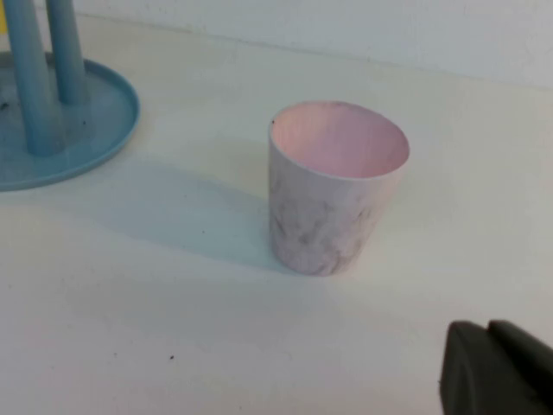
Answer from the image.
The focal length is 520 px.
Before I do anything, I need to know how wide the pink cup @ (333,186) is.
2.6 inches wide.
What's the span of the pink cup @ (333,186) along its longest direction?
Roughly 3.9 inches at its longest.
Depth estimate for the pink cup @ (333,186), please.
Maybe 10.0 inches.
